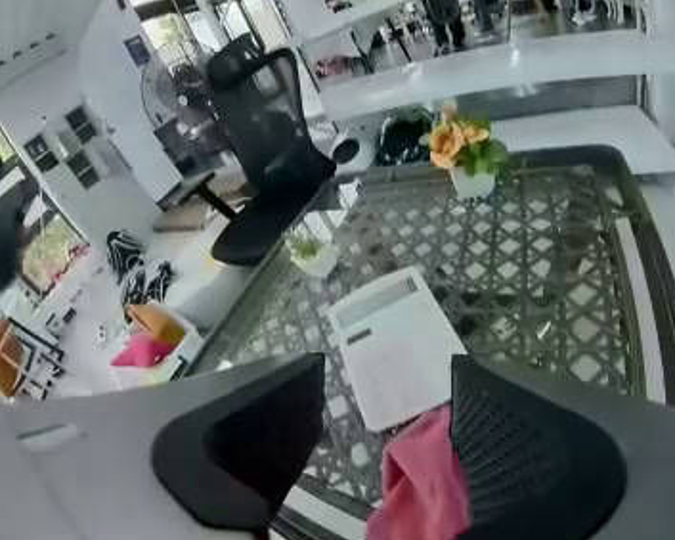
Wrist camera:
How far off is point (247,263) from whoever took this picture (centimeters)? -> About 113.1 cm
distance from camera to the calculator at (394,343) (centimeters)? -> About 30.3 cm
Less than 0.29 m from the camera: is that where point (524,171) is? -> No
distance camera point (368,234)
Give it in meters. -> About 0.506 m
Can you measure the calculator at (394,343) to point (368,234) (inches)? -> About 9.8 in
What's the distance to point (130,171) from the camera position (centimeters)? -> About 337.2 cm
